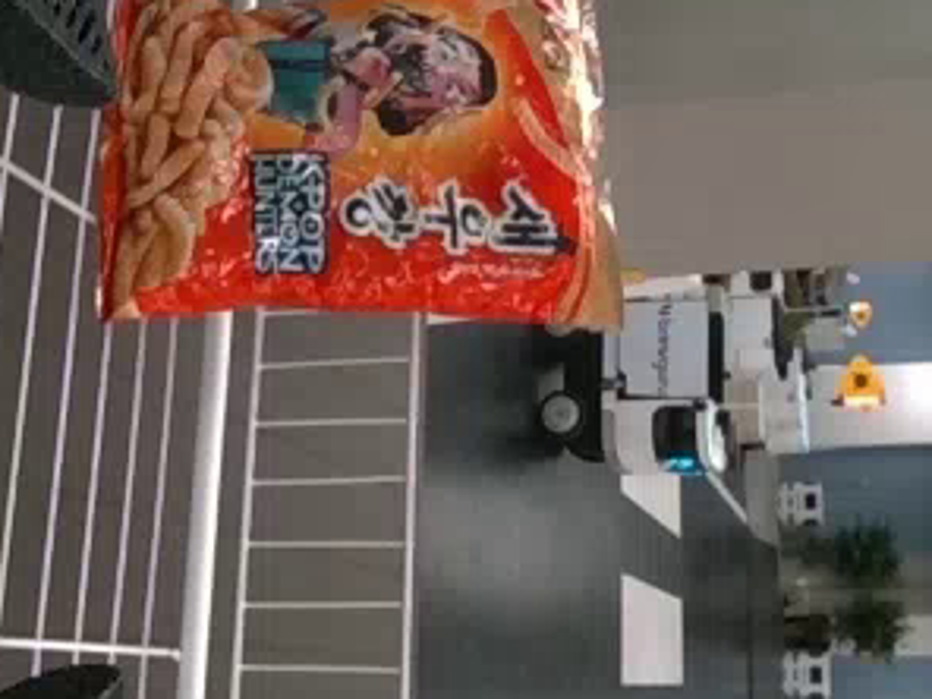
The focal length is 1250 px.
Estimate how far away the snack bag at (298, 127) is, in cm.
51.5
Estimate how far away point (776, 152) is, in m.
1.866
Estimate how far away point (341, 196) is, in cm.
50.6
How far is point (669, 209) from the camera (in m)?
2.086
